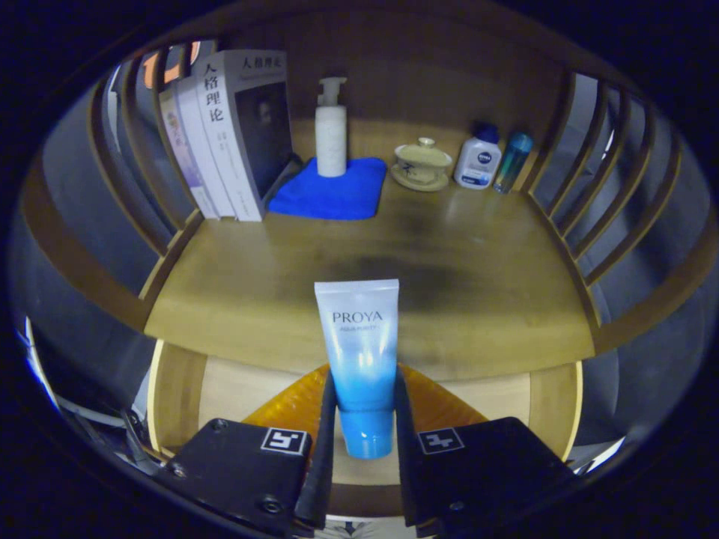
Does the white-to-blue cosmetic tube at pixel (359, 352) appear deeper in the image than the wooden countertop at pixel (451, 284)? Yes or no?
no
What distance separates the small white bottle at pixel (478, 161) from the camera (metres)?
about 0.306 m
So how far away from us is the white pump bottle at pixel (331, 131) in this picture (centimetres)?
about 27.8 cm
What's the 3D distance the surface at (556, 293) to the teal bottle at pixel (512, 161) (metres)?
about 0.259 m
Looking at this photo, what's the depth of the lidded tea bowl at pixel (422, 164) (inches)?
about 11.4 in
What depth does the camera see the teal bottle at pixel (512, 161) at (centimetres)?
about 30.6 cm
